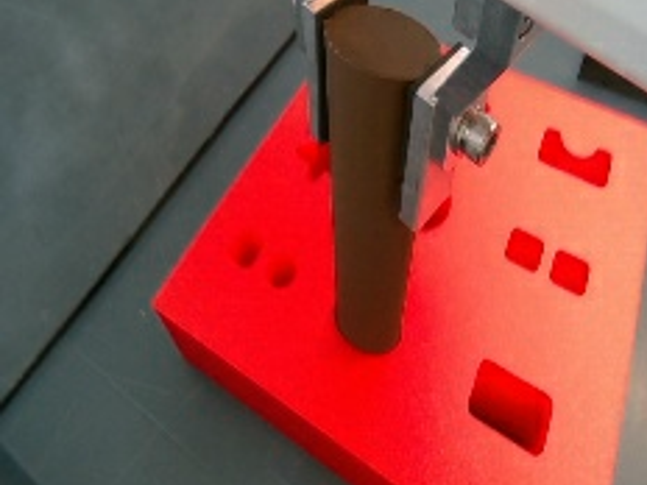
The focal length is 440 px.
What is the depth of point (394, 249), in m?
0.168
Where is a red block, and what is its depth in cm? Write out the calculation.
Location: (280, 305)
Endpoints: (169, 280), (628, 354)
Size in the image = √((628 - 169)² + (354 - 280)²) = 465 px
Physical size ≈ 24.1 cm
Depth = focal length × physical size / size in the image = 440 × 24.1 / 465 = 22.8 cm
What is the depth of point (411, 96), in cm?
12.1
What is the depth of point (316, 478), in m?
0.240
